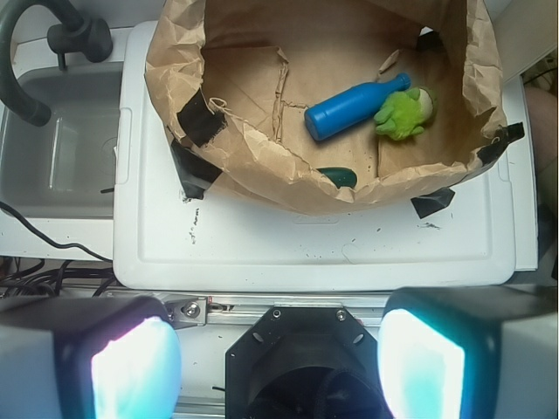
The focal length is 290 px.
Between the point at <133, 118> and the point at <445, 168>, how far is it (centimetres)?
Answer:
The real-world distance between the point at <445, 168> and the point at <133, 118> is approximately 29.4 cm.
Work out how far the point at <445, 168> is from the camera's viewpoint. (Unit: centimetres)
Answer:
The point at <445, 168> appears at a camera distance of 16.6 cm.
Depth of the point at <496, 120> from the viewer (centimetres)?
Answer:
Measured from the camera, the point at <496, 120> is 18.2 cm away.
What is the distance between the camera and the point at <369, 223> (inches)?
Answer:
The point at <369, 223> appears at a camera distance of 11.4 in.
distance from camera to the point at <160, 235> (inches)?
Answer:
In camera coordinates, the point at <160, 235> has a depth of 11.6 in.
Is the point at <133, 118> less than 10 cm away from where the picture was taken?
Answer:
Nope.
